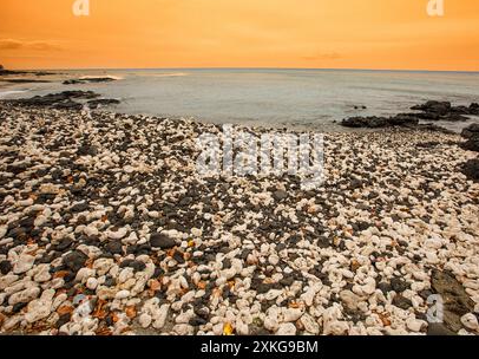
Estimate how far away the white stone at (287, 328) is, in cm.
403.5
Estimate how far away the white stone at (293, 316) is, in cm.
423.8
